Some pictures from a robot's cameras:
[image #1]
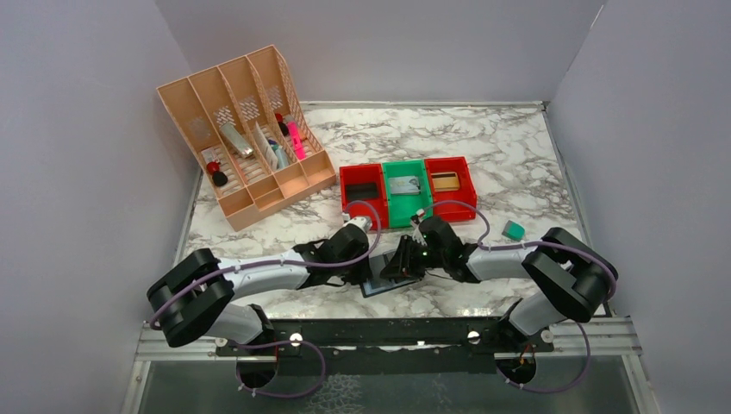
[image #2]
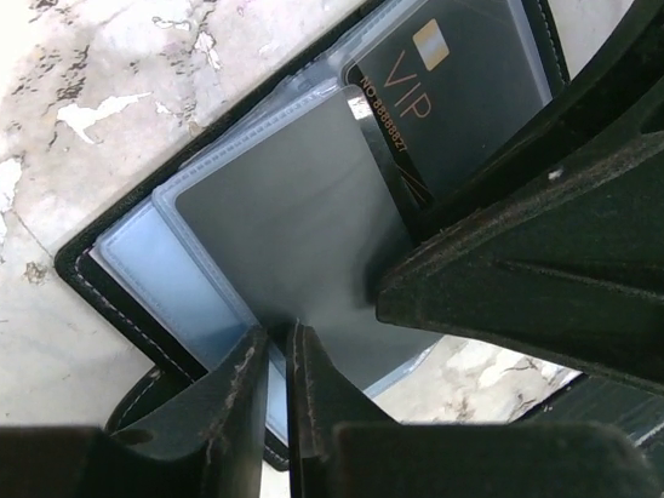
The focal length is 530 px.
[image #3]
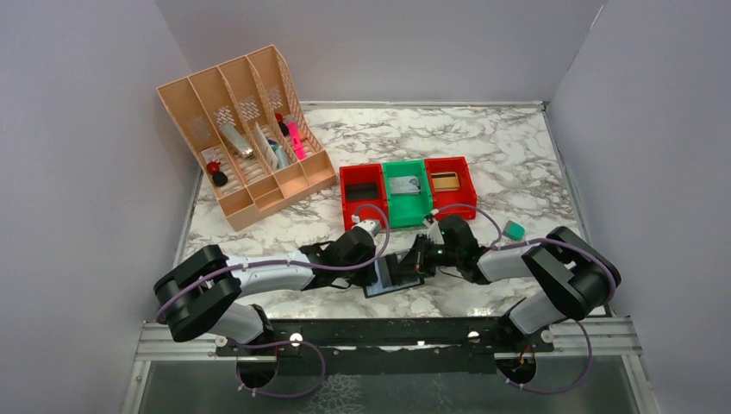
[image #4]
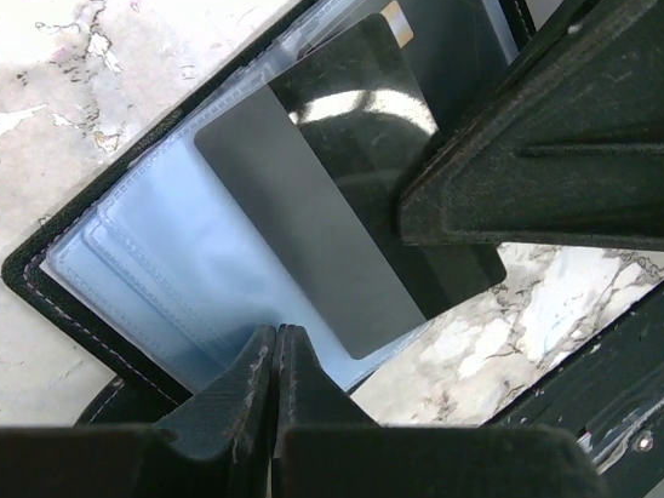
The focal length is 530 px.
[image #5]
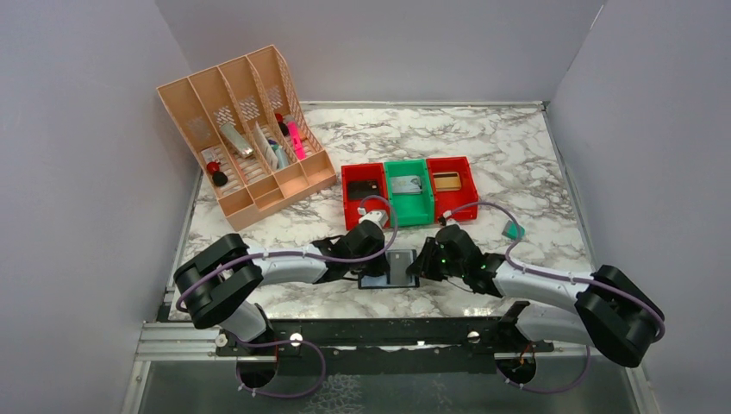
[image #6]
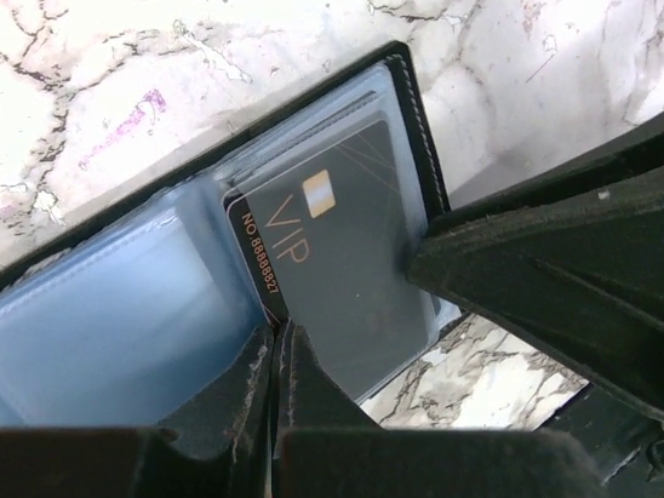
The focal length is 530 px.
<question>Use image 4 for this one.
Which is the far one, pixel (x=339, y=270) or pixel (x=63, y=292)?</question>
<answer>pixel (x=339, y=270)</answer>
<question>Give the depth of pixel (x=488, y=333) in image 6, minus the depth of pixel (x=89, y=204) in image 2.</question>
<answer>0.090 meters</answer>
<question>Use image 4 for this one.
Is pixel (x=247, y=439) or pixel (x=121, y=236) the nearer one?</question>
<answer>pixel (x=247, y=439)</answer>
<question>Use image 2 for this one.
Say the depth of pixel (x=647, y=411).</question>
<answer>0.281 meters</answer>
